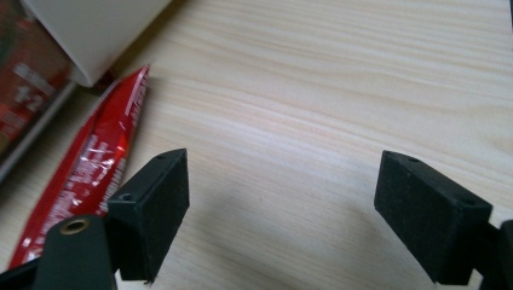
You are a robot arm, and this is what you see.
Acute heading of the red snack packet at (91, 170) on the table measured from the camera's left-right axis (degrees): 79°
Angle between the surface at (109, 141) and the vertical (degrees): 80°
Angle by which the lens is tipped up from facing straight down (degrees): 30°
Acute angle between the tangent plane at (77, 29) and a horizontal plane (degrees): 90°
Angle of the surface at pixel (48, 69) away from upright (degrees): 1°
